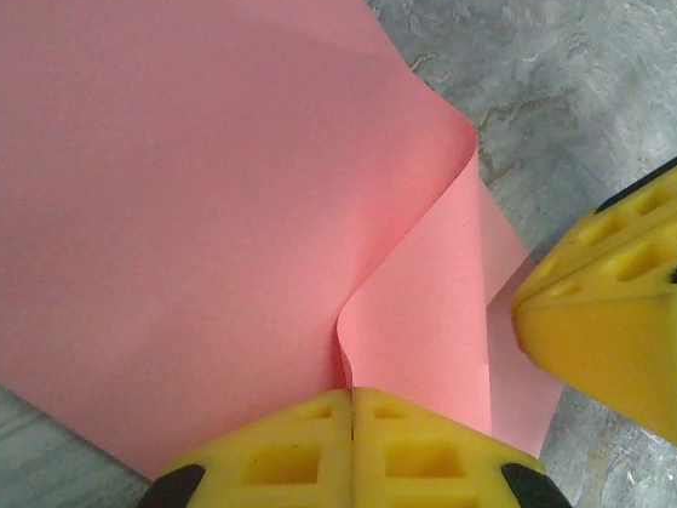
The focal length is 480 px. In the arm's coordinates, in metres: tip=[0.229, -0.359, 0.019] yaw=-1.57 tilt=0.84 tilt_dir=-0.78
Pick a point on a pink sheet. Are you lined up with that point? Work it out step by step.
Pink sheet: at (208, 170)
Where the gripper would land if lowered vertically: (336, 411)
Gap right in the image ≈ -0.029 m
Gap up in the image ≈ 0.045 m
Image right, in the arm's axes = (cos(yaw), sin(yaw)) = (cos(-1.57), sin(-1.57)) = (0.001, -1.000)
Image up, in the arm's axes = (-sin(yaw), cos(yaw)) = (1.000, 0.001)
Move = gap right · image right + gap up · image up = -0.029 · (0.001, -1.000) + 0.045 · (1.000, 0.001) = (0.045, 0.029) m
Target = tip + move = (0.229, -0.359) + (0.045, 0.029) = (0.274, -0.330) m
Distance to move = √(0.045² + 0.029²) = 0.054 m
Lined up (within 0.02 m)? 0.054 ≥ 0.02, so no
